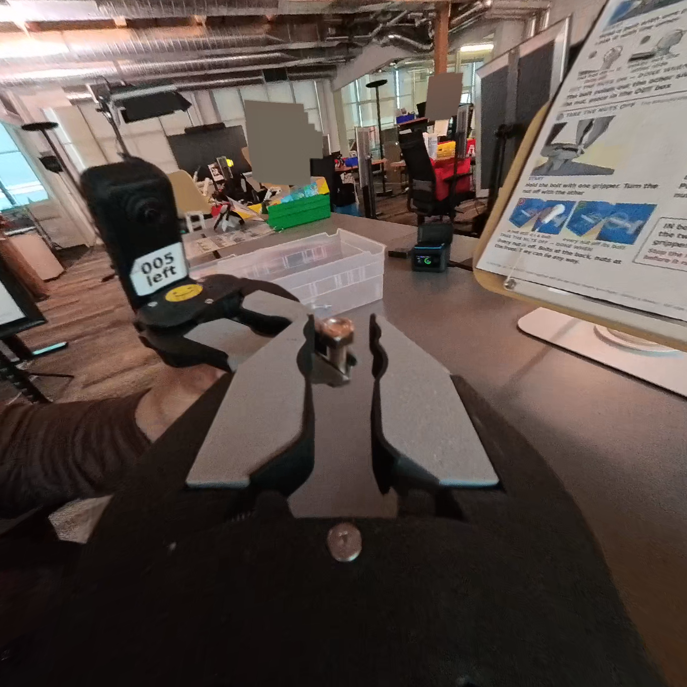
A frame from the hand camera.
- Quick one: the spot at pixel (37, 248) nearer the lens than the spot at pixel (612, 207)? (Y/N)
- N.
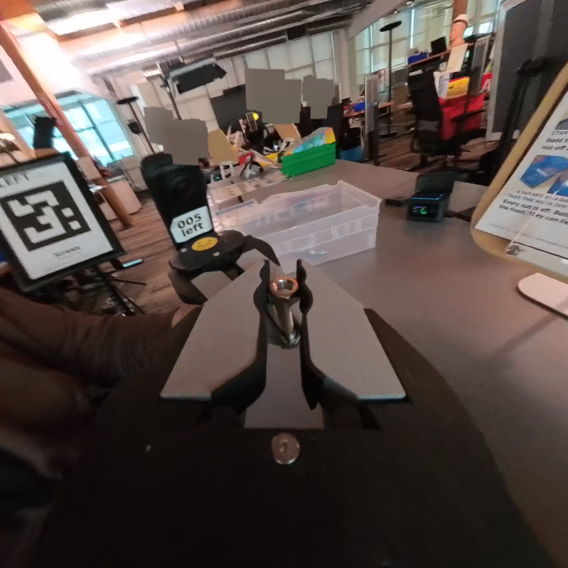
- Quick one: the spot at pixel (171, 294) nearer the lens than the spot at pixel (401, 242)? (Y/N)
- N.
